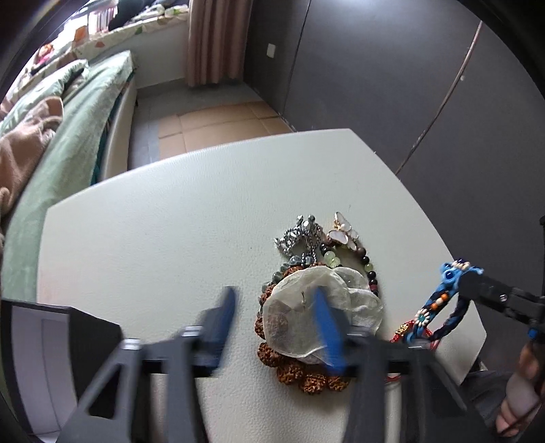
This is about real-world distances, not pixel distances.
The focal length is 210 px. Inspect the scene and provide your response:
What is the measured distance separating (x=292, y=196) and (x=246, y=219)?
50 mm

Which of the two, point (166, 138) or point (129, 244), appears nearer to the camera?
point (129, 244)

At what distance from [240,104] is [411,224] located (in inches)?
49.86

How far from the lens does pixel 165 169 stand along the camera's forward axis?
0.187 metres

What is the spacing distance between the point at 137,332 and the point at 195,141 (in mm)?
952

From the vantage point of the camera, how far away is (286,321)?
4.43 inches

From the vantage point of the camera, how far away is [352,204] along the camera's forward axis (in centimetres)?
19.9

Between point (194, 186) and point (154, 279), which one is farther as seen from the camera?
point (194, 186)

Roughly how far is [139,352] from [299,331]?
85 mm

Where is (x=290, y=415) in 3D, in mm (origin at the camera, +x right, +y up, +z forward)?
(11, -120, 102)

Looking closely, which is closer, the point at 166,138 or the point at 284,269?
the point at 284,269

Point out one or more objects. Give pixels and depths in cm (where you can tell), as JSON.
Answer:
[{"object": "white table", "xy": [170, 218], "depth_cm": 16.2}, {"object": "open black box", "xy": [44, 358]}, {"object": "brown bead bracelet", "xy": [300, 375]}, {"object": "dark panel wall", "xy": [408, 85], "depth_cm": 38.5}, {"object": "butterfly charm bracelet", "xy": [344, 235]}, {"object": "translucent white pouch", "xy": [298, 321], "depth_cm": 11.4}]

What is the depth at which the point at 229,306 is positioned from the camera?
0.093 metres

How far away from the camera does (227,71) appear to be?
45.19 inches

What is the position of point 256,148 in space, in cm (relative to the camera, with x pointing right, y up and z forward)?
(-2.0, 9.9, 21.9)

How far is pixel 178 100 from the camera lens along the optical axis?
106.7 cm

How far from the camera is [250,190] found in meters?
0.188

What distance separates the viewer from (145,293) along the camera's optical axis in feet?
0.421
